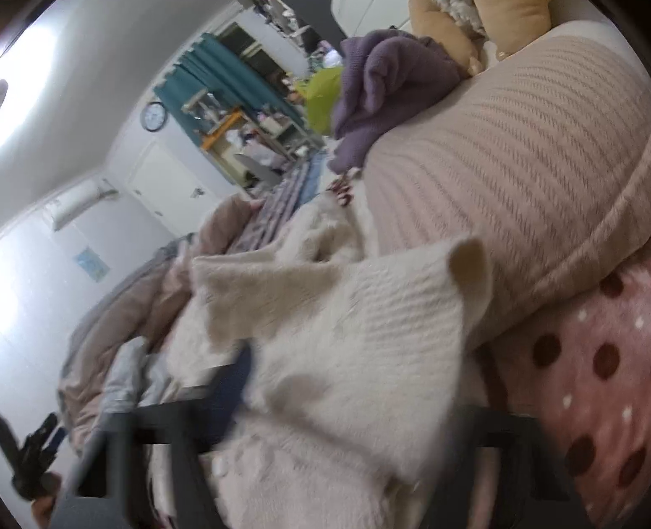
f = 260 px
distance from camera to the spot at <121, 337>?
A: 0.38m B: 1.01m C: 0.62m D: 0.24m

C

what depth is the spot at <111, 175> at
A: 4.03m B: 1.86m C: 2.74m D: 5.93m

C

How far from the camera would you say the spot at <223, 174> is?
A: 2.95m B: 5.55m C: 10.44m D: 19.66m

A

What is the distance between the spot at <139, 215> and the spot at <252, 94>, measured point to point?
A: 2.30m B: 4.60m

A

I want to know how far the spot at <237, 171> is from the camera.
A: 2.84m B: 1.40m

A

nearer the camera? the spot at <252, 94> or the spot at <139, 215>
A: the spot at <139, 215> B: the spot at <252, 94>

B

